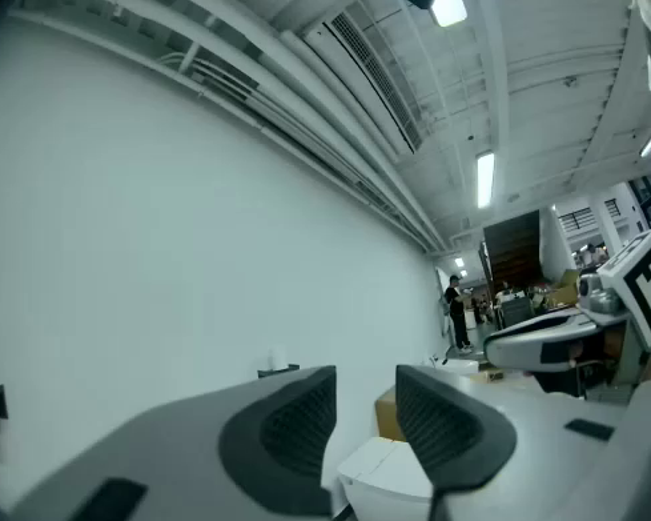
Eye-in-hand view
Between the spot at pixel (373, 99) and the spot at pixel (192, 207), the more distant from the lens is the spot at pixel (373, 99).
Between the spot at pixel (539, 221) and the spot at pixel (421, 167), the more distant from the lens is the spot at pixel (539, 221).
Between the spot at pixel (338, 251) and the spot at pixel (232, 153), the more distant from the lens is the spot at pixel (338, 251).
In this image, the depth of the spot at pixel (377, 196) is roughly 2.14 m.
